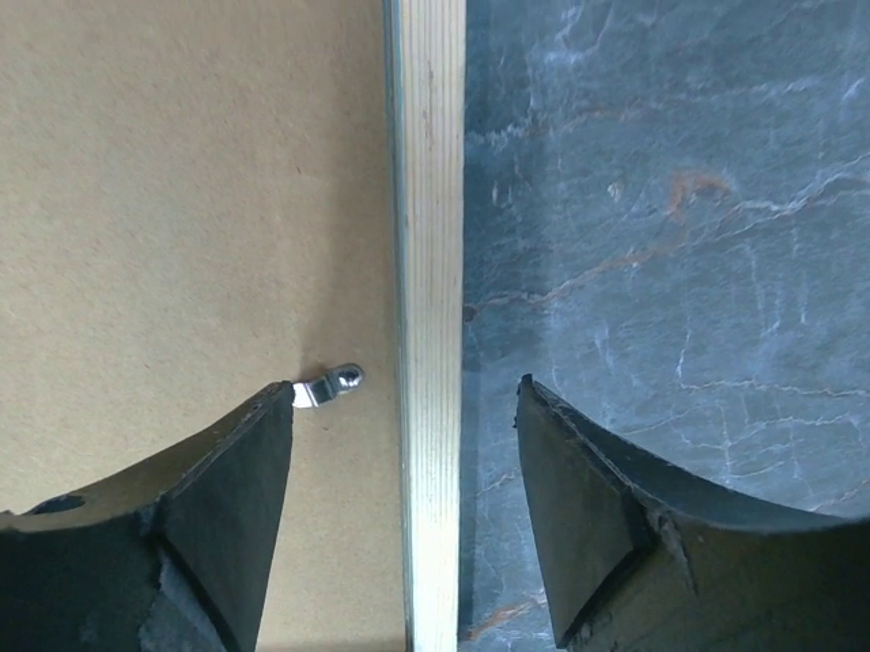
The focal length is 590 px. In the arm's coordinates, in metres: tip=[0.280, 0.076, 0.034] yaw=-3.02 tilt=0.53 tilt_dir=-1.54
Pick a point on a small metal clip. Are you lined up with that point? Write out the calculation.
Small metal clip: pixel (329, 387)
Going straight down, the gripper lands at: (401, 370)
Error right in the image ≈ -0.020 m
Error up in the image ≈ -0.007 m
Image right, in the arm's axes = (cos(yaw), sin(yaw)) = (cos(-3.02), sin(-3.02)) = (-0.993, -0.121)
Image up, in the arm's axes = (-sin(yaw), cos(yaw)) = (0.121, -0.993)
Move = error right × image right + error up × image up = -0.020 × (-0.993, -0.121) + (-0.007) × (0.121, -0.993) = (0.019, 0.009) m
New position = tip + move = (0.280, 0.076) + (0.019, 0.009) = (0.299, 0.085) m
Length of the move = √(0.019² + 0.009²) = 0.021 m
Lined up (within 0.02 m)? 0.021 ≥ 0.02, so no
